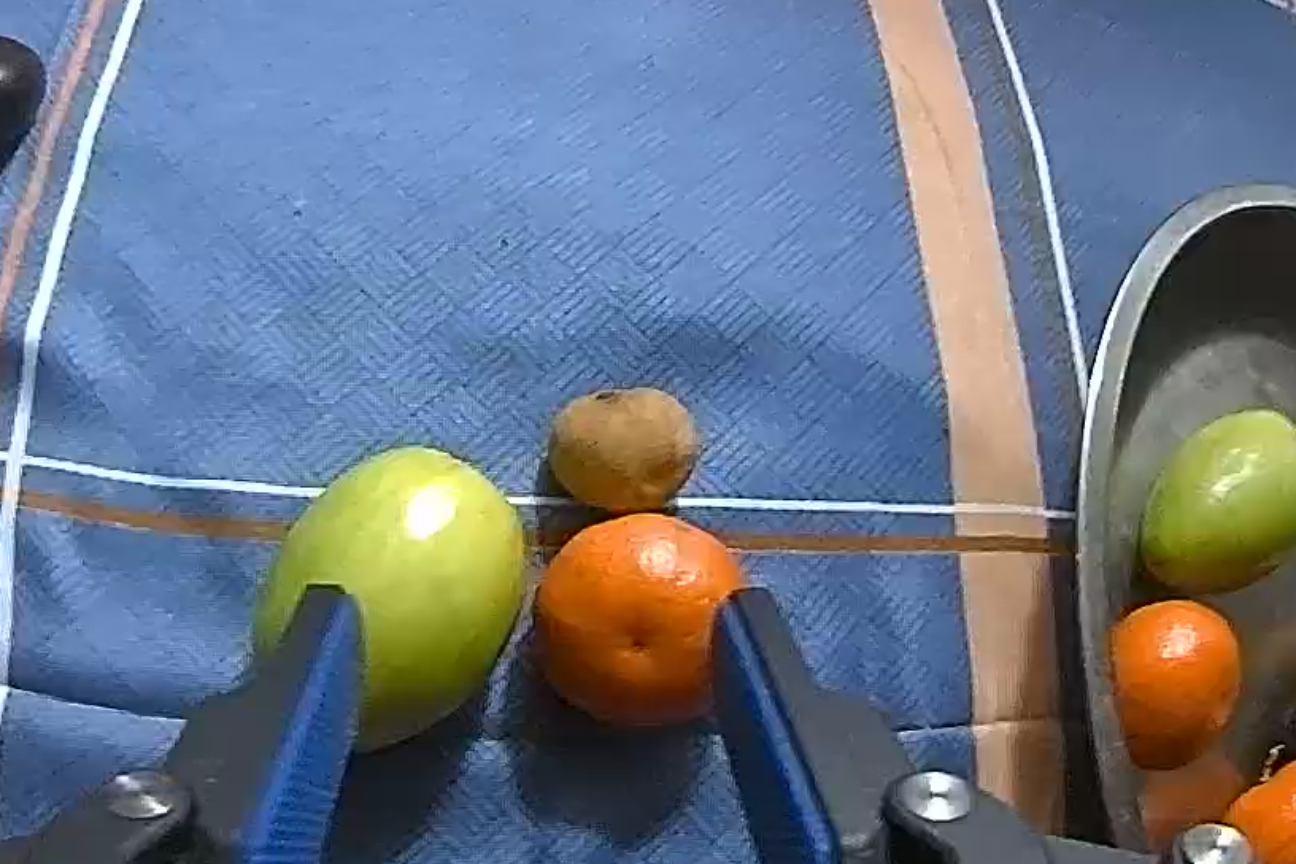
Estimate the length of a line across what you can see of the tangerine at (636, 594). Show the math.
Real size ~ 3.5 cm
Endpoints: (601, 719), (660, 513)
Apparent size = sqrt((660 - 601)**2 + (719 - 513)**2) = 214 px
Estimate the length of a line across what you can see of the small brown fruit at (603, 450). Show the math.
Real size ~ 2.7 cm
Endpoints: (548, 450), (699, 450)
Apparent size = 699 - 548 = 151 px
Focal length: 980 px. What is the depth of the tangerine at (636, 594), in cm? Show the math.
Depth = focal length * real size / apparent size = 980 * 3.5 / 214 = 16.0 cm
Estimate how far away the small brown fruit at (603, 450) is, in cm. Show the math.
Depth = focal length * real size / apparent size = 980 * 2.7 / 151 = 17.5 cm
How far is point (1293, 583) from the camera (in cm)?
20.2
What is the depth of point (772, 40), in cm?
23.5
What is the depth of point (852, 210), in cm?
21.7
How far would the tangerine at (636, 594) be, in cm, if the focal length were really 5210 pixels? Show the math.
Depth = focal length * real size / apparent size = 5210 * 3.5 / 214 = 85.2 cm
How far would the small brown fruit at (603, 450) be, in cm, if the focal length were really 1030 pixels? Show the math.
Depth = focal length * real size / apparent size = 1030 * 2.7 / 151 = 18.4 cm
